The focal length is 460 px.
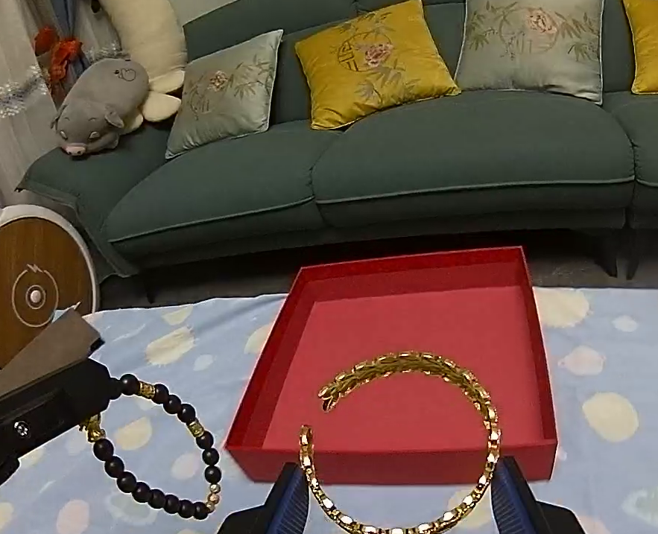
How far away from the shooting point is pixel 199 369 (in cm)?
49.4

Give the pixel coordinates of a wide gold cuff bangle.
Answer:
(417, 440)

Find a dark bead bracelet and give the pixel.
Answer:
[165,444]

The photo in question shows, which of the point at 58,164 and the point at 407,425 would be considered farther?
the point at 58,164

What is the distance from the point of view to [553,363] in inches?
14.00

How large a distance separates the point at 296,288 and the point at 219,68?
1226mm

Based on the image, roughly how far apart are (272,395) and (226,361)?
0.351 feet

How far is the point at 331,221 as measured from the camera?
107.7 cm

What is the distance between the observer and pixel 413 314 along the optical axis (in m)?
0.464

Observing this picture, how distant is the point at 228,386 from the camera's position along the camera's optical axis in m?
0.456

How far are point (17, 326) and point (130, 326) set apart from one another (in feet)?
2.350

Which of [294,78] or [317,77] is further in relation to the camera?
[294,78]

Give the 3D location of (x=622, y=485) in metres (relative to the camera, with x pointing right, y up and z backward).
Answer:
(0.201, -0.145, -0.242)

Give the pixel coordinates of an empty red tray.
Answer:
(411, 343)

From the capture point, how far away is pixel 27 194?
133.9cm

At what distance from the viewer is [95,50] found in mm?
1761

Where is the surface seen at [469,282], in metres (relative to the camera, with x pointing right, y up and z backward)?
(0.147, -0.014, -0.467)

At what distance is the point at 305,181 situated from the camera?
1.058 meters

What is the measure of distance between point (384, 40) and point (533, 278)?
2.630 ft

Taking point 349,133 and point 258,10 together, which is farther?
point 258,10
